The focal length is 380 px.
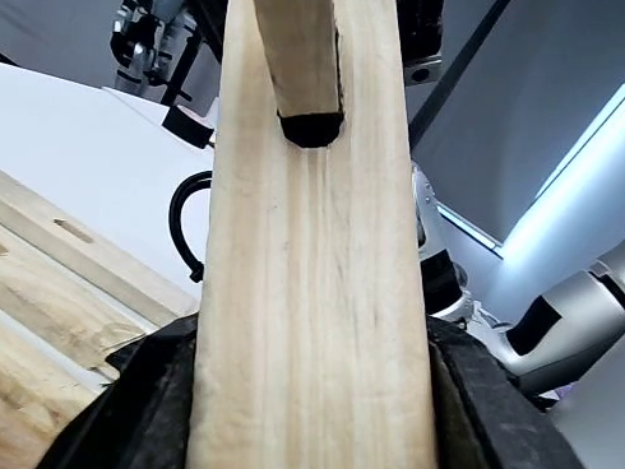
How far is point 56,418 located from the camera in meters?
0.16

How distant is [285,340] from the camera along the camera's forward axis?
0.07 meters

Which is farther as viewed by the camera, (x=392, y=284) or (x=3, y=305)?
(x=3, y=305)

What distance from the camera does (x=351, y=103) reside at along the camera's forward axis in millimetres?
90

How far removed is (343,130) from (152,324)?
24.5 centimetres

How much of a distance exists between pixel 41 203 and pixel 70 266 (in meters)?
0.07

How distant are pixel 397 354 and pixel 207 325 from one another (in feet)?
0.12

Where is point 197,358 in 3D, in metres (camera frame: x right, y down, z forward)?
(-0.022, 0.023, 0.071)

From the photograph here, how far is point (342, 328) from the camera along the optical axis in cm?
7.0

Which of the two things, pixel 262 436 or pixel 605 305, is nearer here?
pixel 262 436

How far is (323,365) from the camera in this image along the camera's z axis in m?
0.07

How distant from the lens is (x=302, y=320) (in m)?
0.07

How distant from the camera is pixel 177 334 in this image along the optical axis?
0.08m

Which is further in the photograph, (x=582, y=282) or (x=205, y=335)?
(x=582, y=282)

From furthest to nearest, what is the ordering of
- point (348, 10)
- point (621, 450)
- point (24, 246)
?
point (24, 246)
point (621, 450)
point (348, 10)

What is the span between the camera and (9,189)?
0.990 feet

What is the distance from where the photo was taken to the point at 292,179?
0.274ft

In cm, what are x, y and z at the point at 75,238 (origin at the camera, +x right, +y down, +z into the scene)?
(-17.4, 0.4, 29.3)

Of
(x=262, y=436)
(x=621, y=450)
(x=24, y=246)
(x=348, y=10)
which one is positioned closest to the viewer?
(x=262, y=436)

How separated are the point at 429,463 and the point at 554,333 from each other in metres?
0.30

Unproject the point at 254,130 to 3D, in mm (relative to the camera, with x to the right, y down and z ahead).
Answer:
(-12, -22, 88)

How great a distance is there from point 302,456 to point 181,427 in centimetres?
2.1
